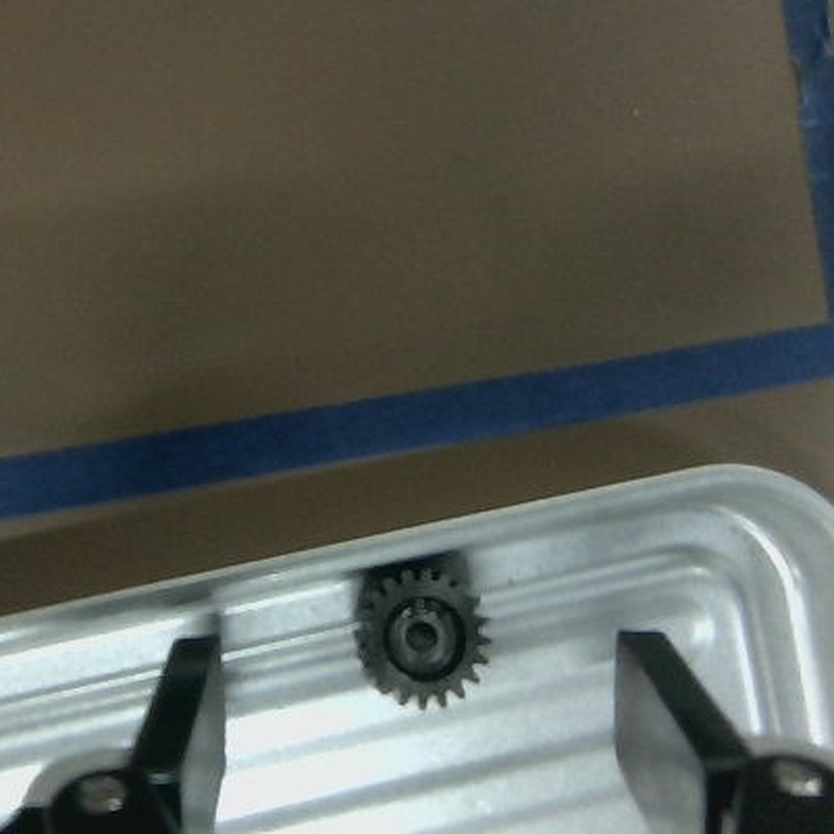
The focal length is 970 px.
- the small black bearing gear at (421, 637) distance from viewpoint (millimeters): 155
- grip width for the small black bearing gear at (421, 637) (millimeters): 19
